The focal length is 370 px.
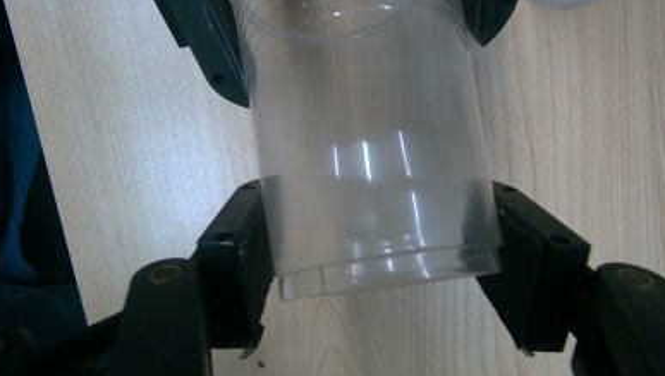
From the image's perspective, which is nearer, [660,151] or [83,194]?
[83,194]

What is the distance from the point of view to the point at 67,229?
190 millimetres

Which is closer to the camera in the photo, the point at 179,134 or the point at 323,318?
the point at 179,134

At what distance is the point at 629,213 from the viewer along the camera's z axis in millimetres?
220

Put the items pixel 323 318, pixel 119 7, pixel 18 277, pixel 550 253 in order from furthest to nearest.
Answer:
pixel 18 277
pixel 323 318
pixel 119 7
pixel 550 253

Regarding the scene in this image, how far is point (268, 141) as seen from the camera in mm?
79

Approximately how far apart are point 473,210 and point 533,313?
0.90 inches

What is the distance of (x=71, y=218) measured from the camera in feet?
0.62

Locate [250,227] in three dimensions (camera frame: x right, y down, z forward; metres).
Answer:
(-0.016, 0.008, 0.074)

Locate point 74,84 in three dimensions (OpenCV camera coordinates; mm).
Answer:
(-123, -49, 178)

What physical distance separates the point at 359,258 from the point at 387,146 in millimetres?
22

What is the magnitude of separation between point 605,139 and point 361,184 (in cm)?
20.7

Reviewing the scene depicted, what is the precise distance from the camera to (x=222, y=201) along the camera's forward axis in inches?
7.66

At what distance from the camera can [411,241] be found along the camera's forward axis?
0.228ft

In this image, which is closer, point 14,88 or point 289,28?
point 289,28

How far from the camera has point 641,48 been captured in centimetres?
20.4

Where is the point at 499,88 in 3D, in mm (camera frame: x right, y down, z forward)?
(90, -54, 200)

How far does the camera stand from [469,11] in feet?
0.27

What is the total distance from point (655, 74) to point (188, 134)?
0.846 ft

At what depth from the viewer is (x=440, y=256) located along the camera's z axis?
71 mm

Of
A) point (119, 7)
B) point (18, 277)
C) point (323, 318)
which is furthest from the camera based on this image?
point (18, 277)

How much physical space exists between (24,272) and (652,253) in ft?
1.34

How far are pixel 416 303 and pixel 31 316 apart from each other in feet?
0.88
